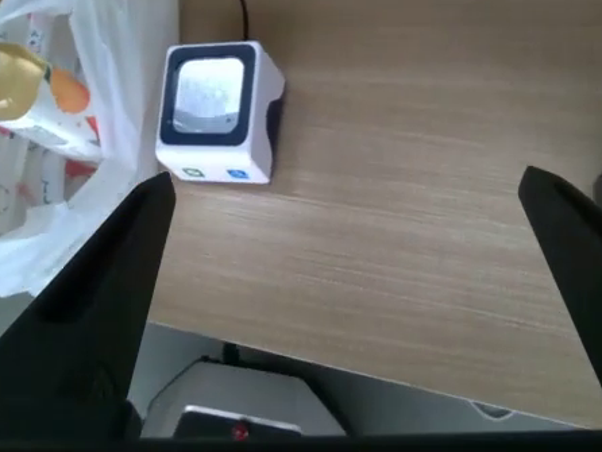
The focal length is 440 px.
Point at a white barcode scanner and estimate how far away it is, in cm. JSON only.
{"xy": [223, 93], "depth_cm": 38.3}
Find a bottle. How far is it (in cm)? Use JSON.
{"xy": [22, 93], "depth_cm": 35.0}
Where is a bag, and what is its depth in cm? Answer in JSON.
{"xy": [12, 204], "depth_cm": 46.9}
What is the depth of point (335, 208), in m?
0.40
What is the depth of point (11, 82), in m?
0.34
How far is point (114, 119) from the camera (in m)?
0.41
